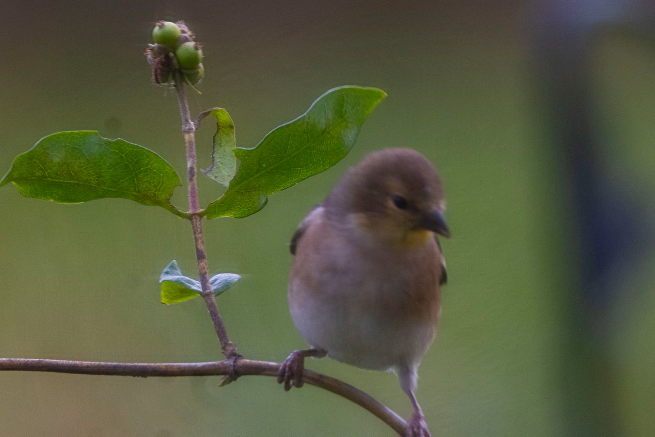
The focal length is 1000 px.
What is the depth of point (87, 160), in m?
0.305
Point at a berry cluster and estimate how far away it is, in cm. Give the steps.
Location: (174, 53)
Endpoints: (159, 21), (189, 84)
Span in the image = sqrt((189 - 159)^2 + (84 - 21)^2) = 70 px
Actual span: about 2.2 cm
Distance from the camera = focal length * actual span / span in the image = 1000 * 2.2 / 70 = 31.4 cm
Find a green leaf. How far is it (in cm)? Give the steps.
Location: (297, 149)
Endpoints: (207, 217), (377, 89)
Span in the image = sqrt((377 - 207)^2 + (217 - 89)^2) = 213 px
Actual span: about 6.6 cm
Distance from the camera = focal length * actual span / span in the image = 1000 * 6.6 / 213 = 31.0 cm
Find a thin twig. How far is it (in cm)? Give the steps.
Location: (198, 218)
Endpoints: (177, 71), (226, 355)
Span in the image = sqrt((226 - 177)^2 + (355 - 71)^2) = 288 px
Actual span: about 9.2 cm
Distance from the camera = focal length * actual span / span in the image = 1000 * 9.2 / 288 = 31.9 cm
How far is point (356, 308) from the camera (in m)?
0.412
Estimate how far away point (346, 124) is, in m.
0.298
